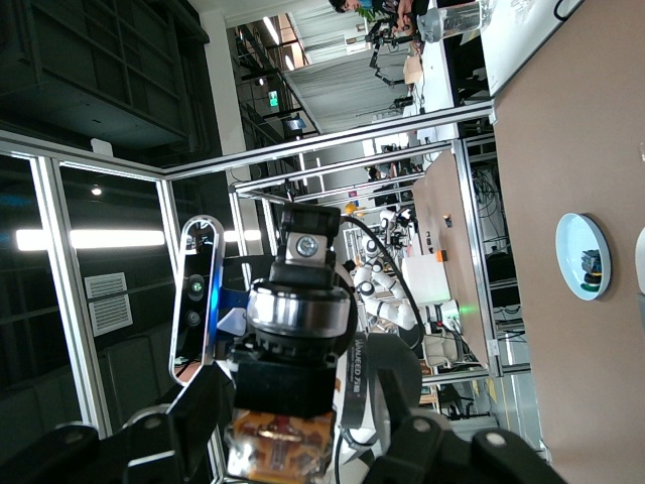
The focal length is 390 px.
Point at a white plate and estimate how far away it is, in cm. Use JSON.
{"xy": [578, 236], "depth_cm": 82.0}
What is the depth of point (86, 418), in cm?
93.0
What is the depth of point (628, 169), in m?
0.647
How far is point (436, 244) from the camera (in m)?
3.030
